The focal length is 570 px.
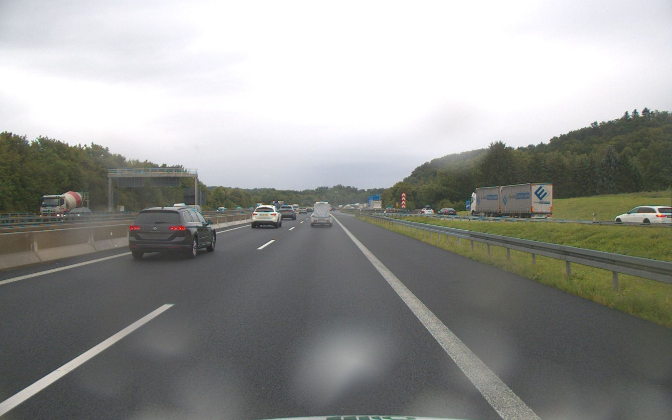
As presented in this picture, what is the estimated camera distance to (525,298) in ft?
31.8

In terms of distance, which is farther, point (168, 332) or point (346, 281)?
point (346, 281)

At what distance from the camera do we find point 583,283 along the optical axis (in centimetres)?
1093

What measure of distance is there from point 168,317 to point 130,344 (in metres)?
1.56

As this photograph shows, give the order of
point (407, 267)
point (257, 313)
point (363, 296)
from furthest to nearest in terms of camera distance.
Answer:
point (407, 267) → point (363, 296) → point (257, 313)

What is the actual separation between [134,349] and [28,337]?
4.75 ft

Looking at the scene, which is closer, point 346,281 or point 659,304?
point 659,304

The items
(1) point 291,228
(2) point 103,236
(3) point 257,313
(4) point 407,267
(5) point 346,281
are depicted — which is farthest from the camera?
(1) point 291,228

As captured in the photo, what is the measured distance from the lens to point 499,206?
71063mm

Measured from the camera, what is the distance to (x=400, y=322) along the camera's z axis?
25.0 ft

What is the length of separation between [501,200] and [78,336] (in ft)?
223

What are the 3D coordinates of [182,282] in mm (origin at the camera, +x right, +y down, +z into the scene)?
(-3262, 1483, 11609)

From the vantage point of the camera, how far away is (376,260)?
16.6m

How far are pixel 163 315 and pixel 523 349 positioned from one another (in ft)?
15.8

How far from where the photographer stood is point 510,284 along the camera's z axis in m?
11.7

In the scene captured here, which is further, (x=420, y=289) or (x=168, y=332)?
(x=420, y=289)

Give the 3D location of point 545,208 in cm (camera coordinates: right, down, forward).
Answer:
(2237, 17, 6205)

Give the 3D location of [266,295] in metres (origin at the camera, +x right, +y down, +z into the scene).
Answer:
(-1.32, 1.48, 9.94)

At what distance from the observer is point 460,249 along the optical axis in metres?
20.4

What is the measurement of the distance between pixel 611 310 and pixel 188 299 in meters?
6.69

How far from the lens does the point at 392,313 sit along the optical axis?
8.27 m

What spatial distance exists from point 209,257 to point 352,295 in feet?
27.5

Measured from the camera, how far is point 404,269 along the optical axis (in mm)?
14313
